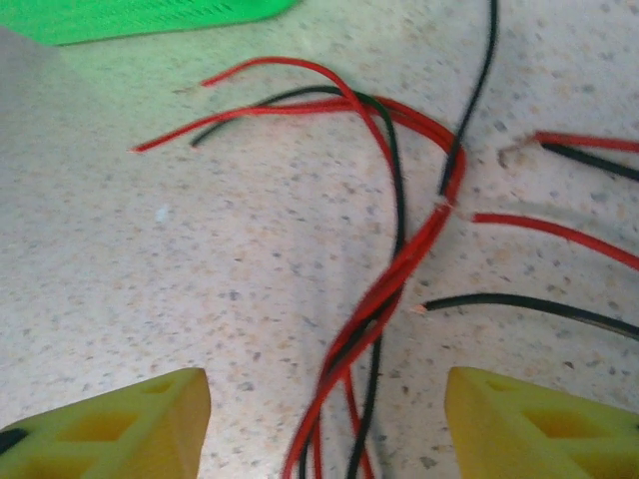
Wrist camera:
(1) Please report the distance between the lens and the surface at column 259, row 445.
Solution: about 14.1 centimeters
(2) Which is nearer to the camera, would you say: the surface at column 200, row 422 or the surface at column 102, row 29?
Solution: the surface at column 200, row 422
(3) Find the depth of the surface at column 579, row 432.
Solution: about 6.8 centimeters
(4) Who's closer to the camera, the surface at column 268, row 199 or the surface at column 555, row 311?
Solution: the surface at column 555, row 311
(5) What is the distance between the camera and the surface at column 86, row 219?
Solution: about 23.9 centimeters
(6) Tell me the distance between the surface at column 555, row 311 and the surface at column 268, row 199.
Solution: about 11.9 centimeters
